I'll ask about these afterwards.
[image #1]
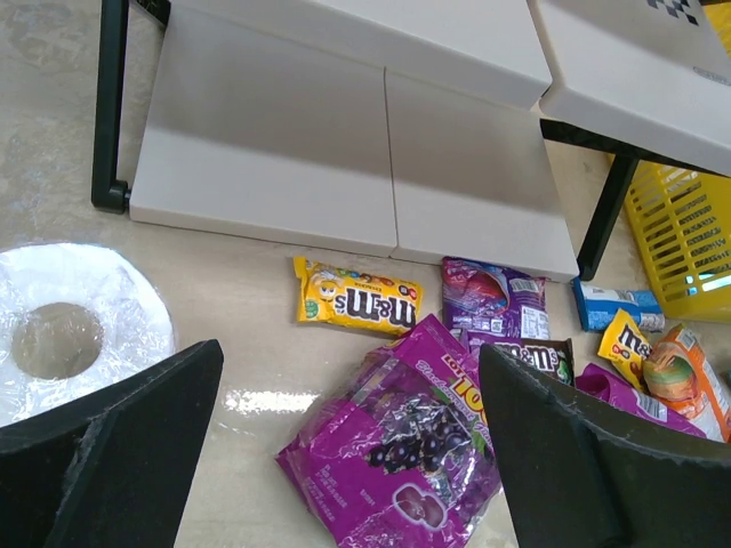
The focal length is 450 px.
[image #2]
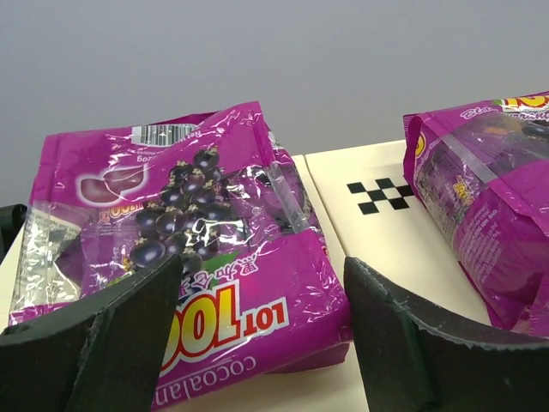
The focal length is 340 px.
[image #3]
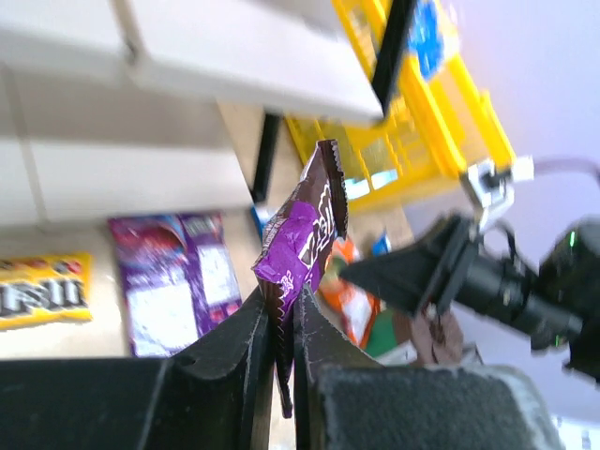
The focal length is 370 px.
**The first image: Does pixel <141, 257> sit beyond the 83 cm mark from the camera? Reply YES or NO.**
NO

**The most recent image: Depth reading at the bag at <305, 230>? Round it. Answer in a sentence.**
Its depth is about 13 cm.

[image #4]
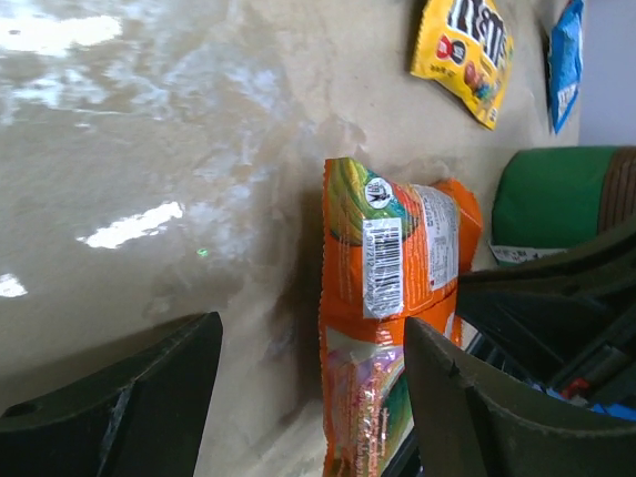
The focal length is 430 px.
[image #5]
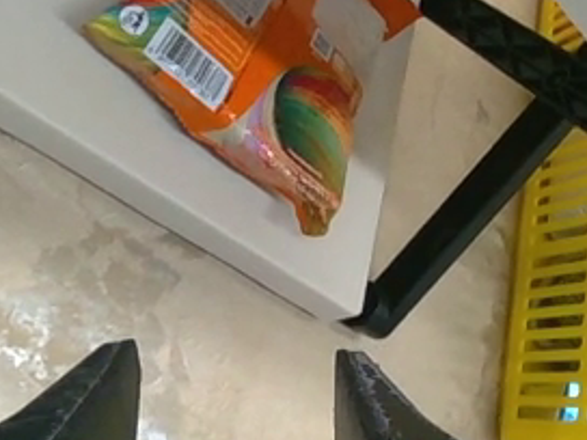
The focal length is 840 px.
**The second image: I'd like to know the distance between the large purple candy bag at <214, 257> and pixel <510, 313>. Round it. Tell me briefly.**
Roughly 14 cm.

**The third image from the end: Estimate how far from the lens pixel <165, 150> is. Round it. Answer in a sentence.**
Its depth is about 41 cm.

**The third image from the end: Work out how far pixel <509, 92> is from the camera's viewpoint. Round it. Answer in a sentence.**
I'd estimate 69 cm.

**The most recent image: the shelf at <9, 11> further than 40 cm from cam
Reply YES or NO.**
NO

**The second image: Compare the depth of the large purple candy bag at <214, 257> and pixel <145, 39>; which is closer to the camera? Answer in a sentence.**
The large purple candy bag at <214, 257> is closer to the camera.

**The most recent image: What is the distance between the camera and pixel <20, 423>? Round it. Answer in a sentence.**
It's roughly 11 cm from the lens.

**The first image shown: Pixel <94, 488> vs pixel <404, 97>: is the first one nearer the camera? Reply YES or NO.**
YES

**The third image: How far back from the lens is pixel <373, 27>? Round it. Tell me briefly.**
Looks like 46 cm.

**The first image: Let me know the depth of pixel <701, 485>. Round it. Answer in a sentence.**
It's roughly 5 cm from the lens.

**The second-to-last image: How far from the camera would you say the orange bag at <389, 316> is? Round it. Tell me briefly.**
16 cm, roughly.

